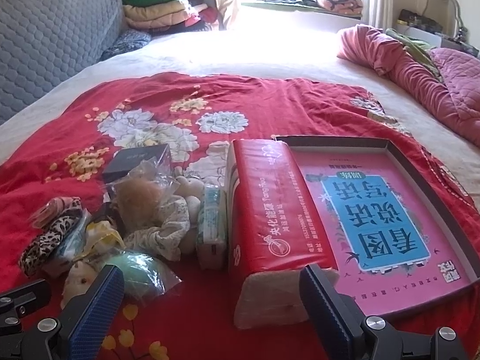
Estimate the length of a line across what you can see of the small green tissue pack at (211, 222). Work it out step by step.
True size ~ 8.7 cm
Endpoints: (211, 185), (211, 269)
Size in pixels = 269 - 185 = 84 px
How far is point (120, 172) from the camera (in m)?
0.310
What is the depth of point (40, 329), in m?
0.070
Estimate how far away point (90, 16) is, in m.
1.136
